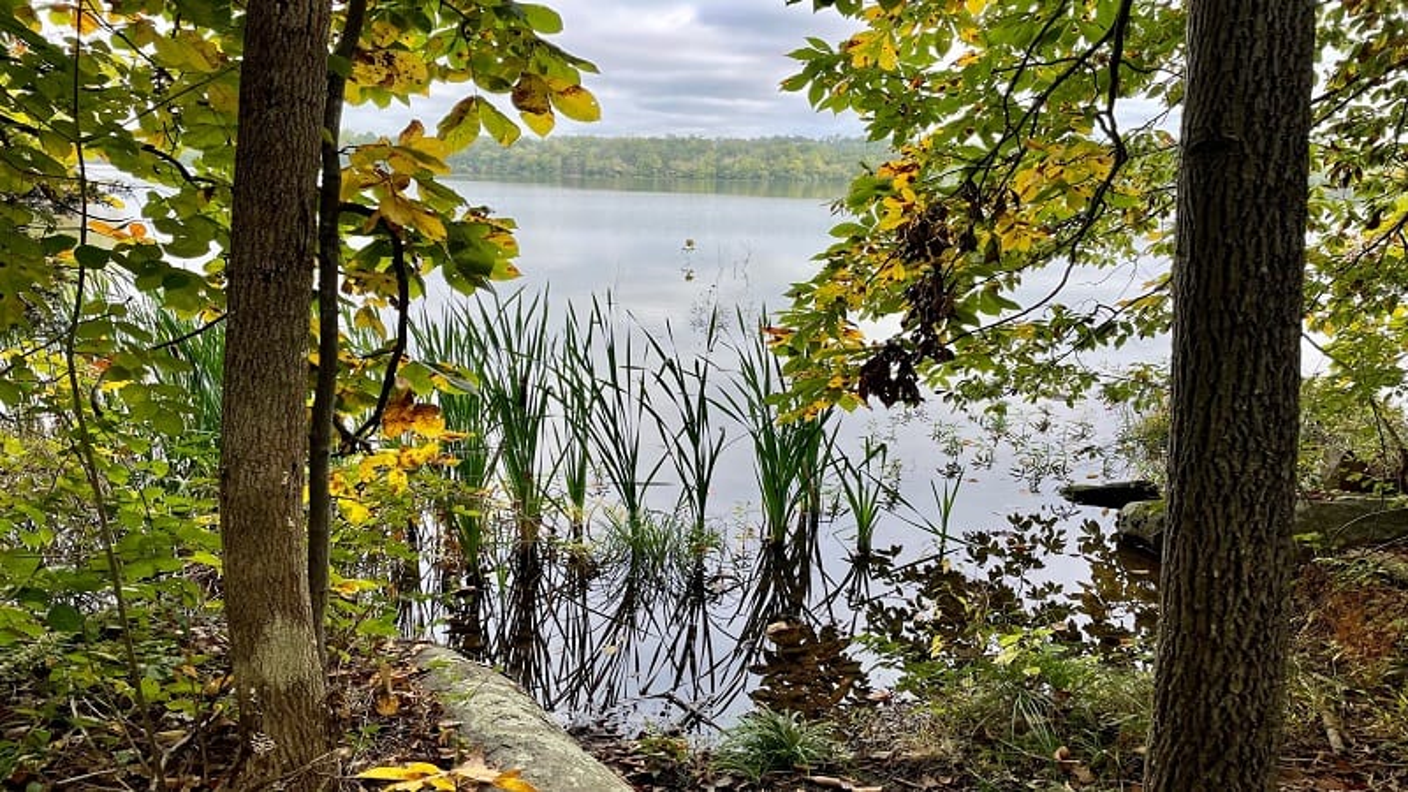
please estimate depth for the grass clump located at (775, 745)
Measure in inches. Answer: 129.4 inches
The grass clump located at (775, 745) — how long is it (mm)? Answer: 392 millimeters
